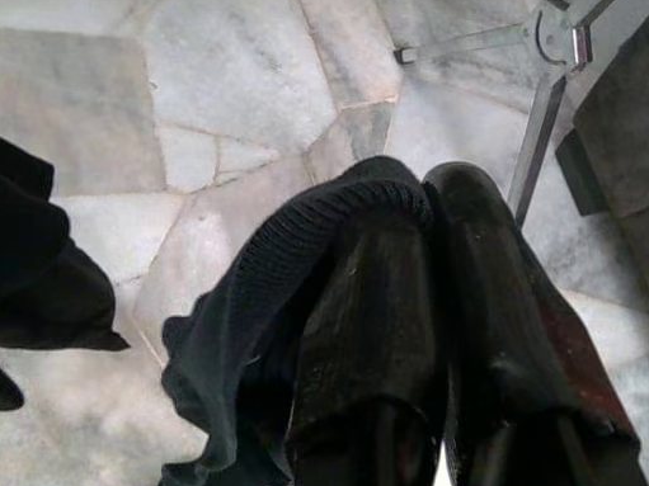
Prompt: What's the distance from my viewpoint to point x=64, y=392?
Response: 64 cm.

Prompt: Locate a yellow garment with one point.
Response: Yellow garment not found.

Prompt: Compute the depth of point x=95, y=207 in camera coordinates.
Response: 72 cm.

